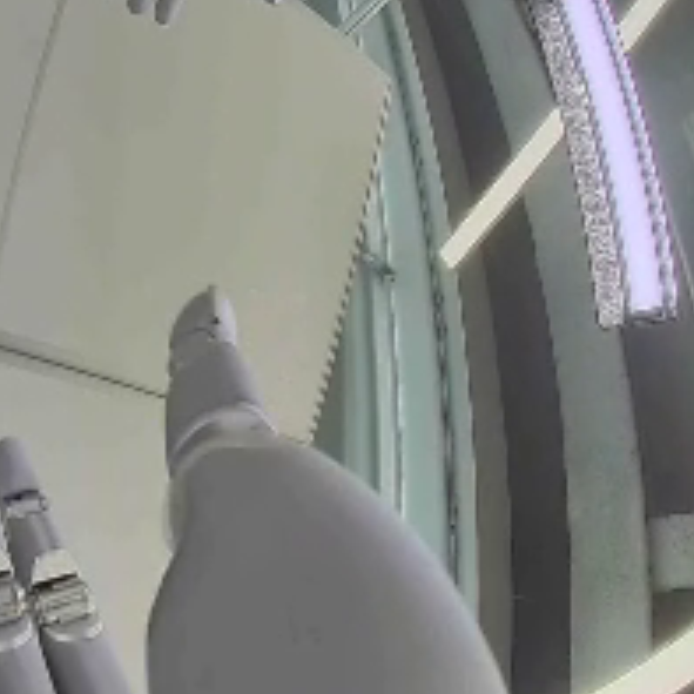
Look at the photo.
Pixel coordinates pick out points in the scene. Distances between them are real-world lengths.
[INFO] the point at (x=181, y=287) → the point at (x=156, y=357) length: 14.6 cm.
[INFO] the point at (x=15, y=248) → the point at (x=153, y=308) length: 32.7 cm.
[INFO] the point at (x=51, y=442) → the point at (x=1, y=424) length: 11.7 cm.
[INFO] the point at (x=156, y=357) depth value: 102.3 cm.
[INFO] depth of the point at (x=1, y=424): 78.9 cm.
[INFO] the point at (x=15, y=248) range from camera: 81.5 cm.
